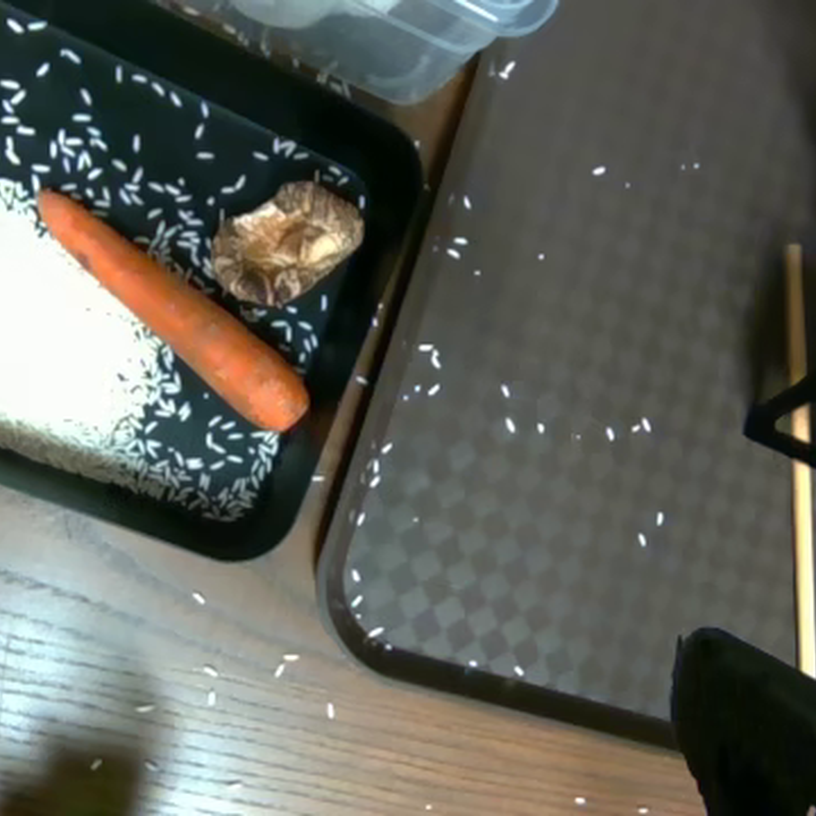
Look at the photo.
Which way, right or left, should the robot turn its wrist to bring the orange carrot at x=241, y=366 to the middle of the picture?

Left

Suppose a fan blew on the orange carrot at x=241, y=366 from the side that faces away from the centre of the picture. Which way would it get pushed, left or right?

Right

